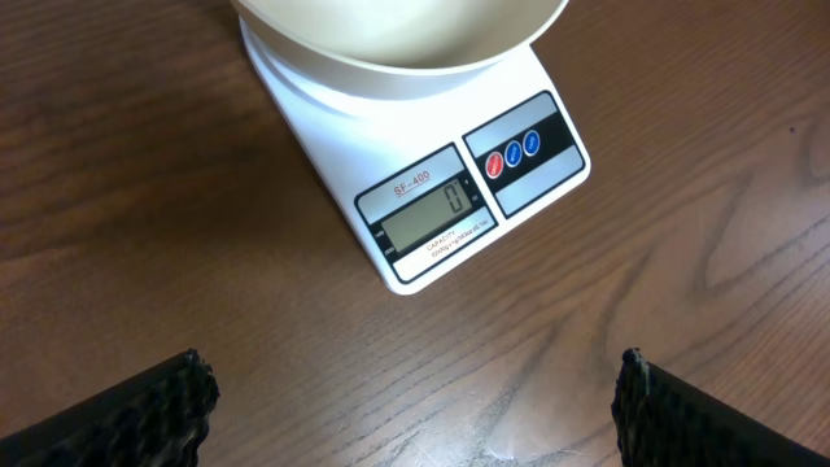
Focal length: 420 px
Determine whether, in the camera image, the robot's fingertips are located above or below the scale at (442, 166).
Below.
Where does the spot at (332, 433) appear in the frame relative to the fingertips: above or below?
Below.
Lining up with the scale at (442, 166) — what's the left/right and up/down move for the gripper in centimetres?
Right by 1.4 centimetres, up by 0.2 centimetres.
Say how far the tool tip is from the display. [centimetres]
15.1 centimetres.
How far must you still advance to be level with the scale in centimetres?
15.9 centimetres.
